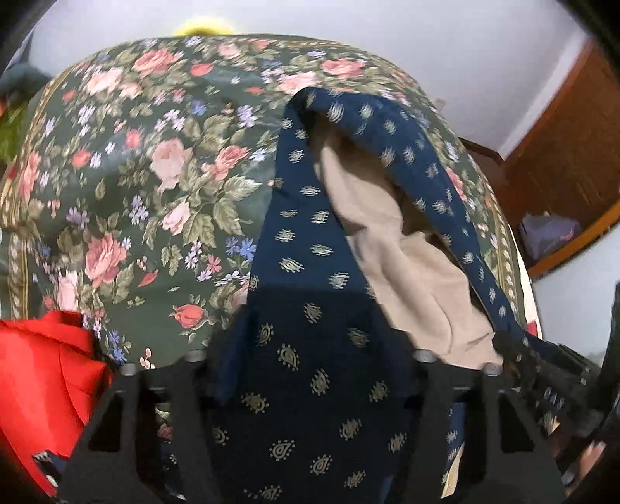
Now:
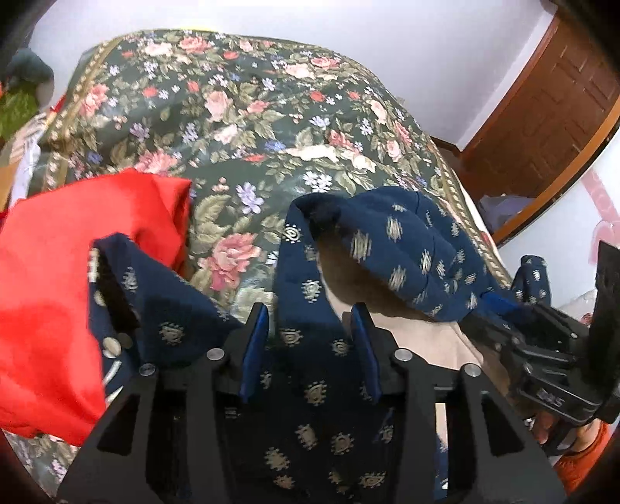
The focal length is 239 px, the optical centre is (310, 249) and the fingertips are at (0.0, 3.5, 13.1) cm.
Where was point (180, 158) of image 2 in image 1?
[129, 248]
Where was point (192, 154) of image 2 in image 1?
[141, 246]
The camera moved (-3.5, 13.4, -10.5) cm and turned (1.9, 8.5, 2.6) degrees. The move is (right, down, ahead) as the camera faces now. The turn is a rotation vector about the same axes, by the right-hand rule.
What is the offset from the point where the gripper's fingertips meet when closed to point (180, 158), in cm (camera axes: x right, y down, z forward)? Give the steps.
Match in image 1: (129, 248)
Lens distortion: too large to triangulate
Depth by eye ~ 26.3 cm
Right of the camera ~ -17.2 cm
Down from the camera ~ -12.0 cm
Offset = (right, down, depth) - fingertips = (-17.2, -12.0, 26.3) - (0.0, 3.5, 13.1) = (-17.2, -15.5, 13.2) cm
Would the fingertips close on that exact spot? no
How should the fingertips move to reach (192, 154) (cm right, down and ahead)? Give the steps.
Match in image 1: (141, 246)
Lens distortion: too large to triangulate
Depth by eye ~ 26.6 cm
Right of the camera ~ -15.5 cm
Down from the camera ~ -12.4 cm
Offset = (right, down, depth) - fingertips = (-15.5, -12.4, 26.6) - (0.0, 3.5, 13.1) = (-15.5, -15.9, 13.5) cm
Would the fingertips close on that exact spot? no
